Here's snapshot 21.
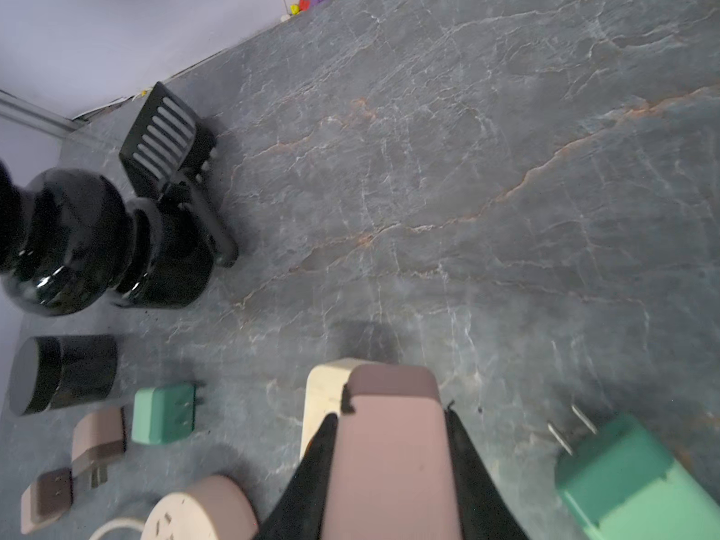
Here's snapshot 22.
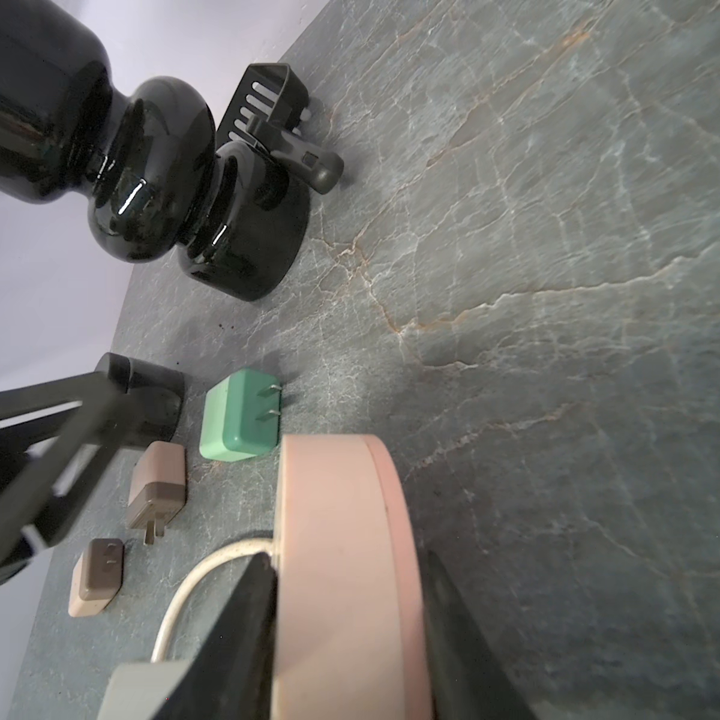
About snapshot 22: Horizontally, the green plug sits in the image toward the left.
